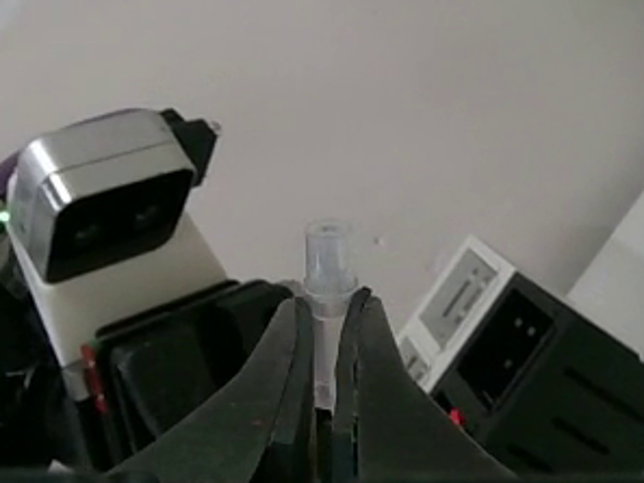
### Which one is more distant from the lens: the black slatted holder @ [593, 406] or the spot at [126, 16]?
the spot at [126, 16]

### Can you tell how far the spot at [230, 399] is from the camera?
roughly 98 millimetres

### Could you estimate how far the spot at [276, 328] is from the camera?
roughly 127 millimetres

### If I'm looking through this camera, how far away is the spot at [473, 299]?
roughly 677 millimetres

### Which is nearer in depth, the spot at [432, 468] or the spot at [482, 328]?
the spot at [432, 468]

